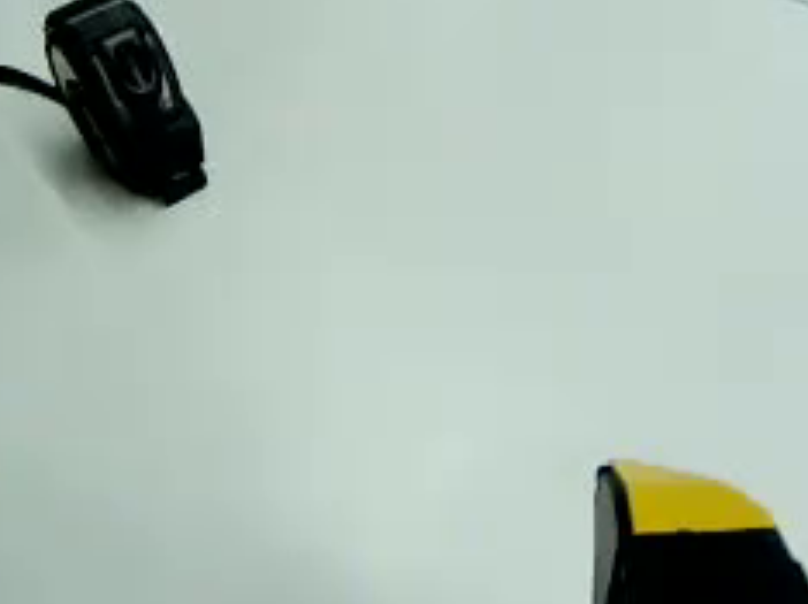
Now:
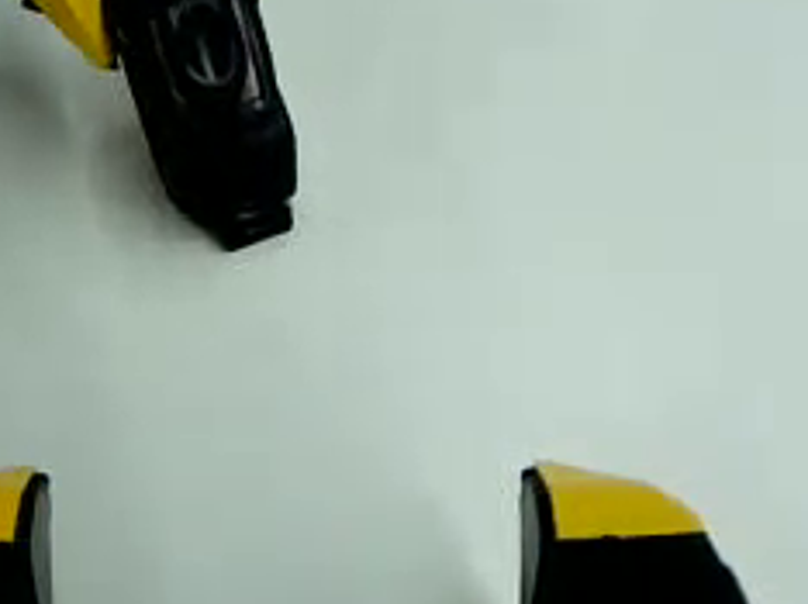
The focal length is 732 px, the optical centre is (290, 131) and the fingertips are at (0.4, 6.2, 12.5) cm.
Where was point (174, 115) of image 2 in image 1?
[112, 118]
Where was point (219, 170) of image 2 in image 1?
[148, 153]
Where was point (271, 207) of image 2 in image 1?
[193, 170]
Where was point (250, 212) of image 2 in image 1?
[180, 173]
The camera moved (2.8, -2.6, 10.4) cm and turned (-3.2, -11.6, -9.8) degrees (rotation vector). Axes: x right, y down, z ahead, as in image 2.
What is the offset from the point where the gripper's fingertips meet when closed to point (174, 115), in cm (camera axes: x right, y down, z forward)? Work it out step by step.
In image 1: (112, 118)
Lens distortion: small
Corrected for the turn = (112, 118) rotated by (3.2, 11.6, 9.8) degrees = (271, 61)
Disparity in x = 271 - 174 = 97 px
Pixels from centre = 271 - 290 = -19 px
Depth = (focal length * move right - pixels from centre * move ahead) / disparity = (732 * 2.8 - (-19) * 10.4) / 97 = (2049.6 - (-197.6)) / 97 = 2247.2 / 97 = 23.2 cm
Right of the camera = (x - centre x) * depth / focal length = (174 - 290) * 23.2 / 732 = -3.7 cm
Down from the camera = (y - centre y) * depth / focal length = (115 - 131) * 23.2 / 732 = -0.5 cm
From the fingertips = (right, down, depth) - fingertips = (-3.7, -0.5, 23.2) - (0.4, 6.2, 12.5) = (-4.1, -6.7, 10.7) cm
Is that point where the fingertips would close? no
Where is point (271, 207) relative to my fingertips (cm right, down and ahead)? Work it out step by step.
In image 1: (193, 170)
Lens distortion: small
Corrected for the turn = (193, 170) rotated by (3.2, 11.6, 9.8) degrees = (339, 125)
Disparity in y = 125 - 207 = -82 px
Pixels from centre = 125 - 131 = -6 px
Depth = (focal length * move down - pixels from centre * move ahead) / disparity = (732 * (-2.6) - (-6) * 10.4) / (-82) = (-1903.2 - (-62.4)) / (-82) = -1840.8 / (-82) = 22.4 cm
Right of the camera = (x - centre x) * depth / focal length = (271 - 290) * 22.4 / 732 = -0.6 cm
Down from the camera = (y - centre y) * depth / focal length = (207 - 131) * 22.4 / 732 = 2.3 cm
From the fingertips = (right, down, depth) - fingertips = (-0.6, 2.3, 22.4) - (0.4, 6.2, 12.5) = (-1.0, -3.9, 9.9) cm
Is that point where the fingertips would close? no
